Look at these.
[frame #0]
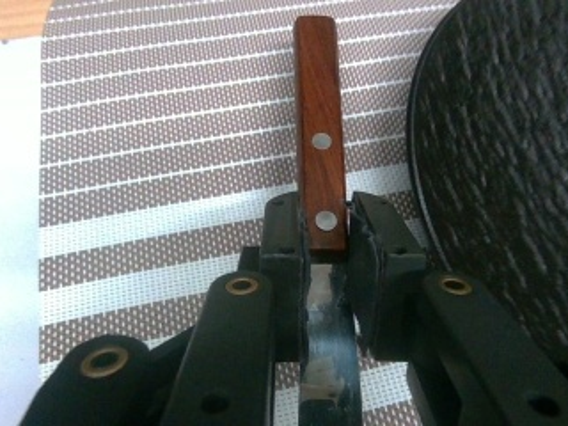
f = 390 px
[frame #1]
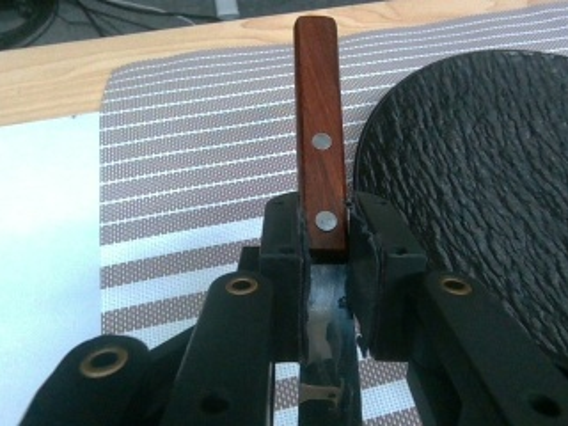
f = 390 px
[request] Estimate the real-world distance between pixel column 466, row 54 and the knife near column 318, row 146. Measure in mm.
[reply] about 178mm
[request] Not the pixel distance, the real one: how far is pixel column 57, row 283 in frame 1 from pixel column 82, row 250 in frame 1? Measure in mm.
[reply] about 18mm
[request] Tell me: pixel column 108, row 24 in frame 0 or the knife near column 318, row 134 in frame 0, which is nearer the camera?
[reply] the knife near column 318, row 134 in frame 0
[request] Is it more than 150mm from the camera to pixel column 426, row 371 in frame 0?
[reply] no
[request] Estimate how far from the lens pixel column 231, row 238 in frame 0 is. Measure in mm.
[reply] about 134mm
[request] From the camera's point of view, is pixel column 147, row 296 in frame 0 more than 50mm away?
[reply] yes
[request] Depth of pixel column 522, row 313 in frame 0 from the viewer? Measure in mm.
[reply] about 113mm
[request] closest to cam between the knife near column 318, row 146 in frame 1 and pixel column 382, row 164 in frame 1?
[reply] the knife near column 318, row 146 in frame 1
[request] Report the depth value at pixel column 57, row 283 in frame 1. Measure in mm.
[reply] about 183mm
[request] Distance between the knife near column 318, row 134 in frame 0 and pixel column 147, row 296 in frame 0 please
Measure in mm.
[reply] about 76mm
